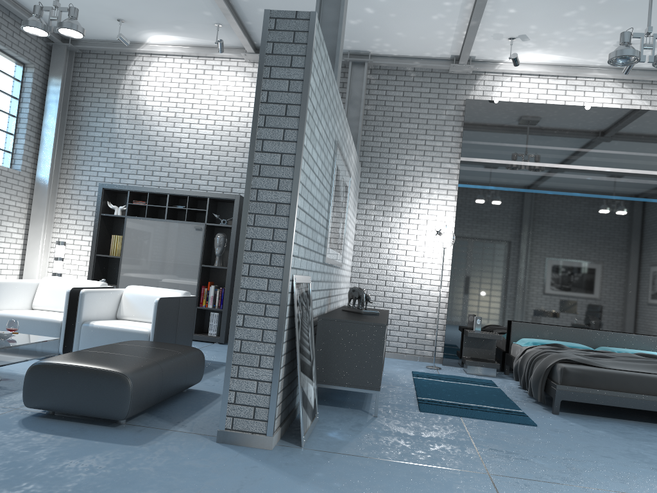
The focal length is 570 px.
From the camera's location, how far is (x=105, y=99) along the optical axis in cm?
825

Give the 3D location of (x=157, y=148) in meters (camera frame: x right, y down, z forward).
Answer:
(-2.44, -1.39, 8.11)

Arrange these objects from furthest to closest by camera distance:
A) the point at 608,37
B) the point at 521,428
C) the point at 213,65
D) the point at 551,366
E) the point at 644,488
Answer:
the point at 213,65, the point at 608,37, the point at 551,366, the point at 521,428, the point at 644,488

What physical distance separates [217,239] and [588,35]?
5.05 metres

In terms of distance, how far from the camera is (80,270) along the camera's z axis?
26.6 ft

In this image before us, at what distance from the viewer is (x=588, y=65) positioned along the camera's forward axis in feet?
23.8

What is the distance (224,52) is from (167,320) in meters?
4.32

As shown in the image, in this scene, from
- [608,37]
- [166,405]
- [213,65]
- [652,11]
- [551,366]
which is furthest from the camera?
[213,65]

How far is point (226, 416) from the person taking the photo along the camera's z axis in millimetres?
3192

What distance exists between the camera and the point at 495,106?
745 cm

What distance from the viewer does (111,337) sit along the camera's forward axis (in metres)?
4.97

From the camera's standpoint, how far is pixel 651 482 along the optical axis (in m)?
3.26

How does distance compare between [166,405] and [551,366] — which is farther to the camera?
[551,366]

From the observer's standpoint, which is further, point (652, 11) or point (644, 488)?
point (652, 11)

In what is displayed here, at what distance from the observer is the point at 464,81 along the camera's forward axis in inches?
302

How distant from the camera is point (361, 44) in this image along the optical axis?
7.33 meters

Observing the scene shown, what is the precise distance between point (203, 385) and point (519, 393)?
318 centimetres

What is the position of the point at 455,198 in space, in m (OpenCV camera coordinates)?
(1.70, -0.64, 7.58)

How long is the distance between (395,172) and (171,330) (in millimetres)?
3840

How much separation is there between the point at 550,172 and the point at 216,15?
15.2 feet

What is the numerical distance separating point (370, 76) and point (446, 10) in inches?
70.0

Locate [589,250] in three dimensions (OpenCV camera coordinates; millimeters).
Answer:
(3306, 53, 7195)
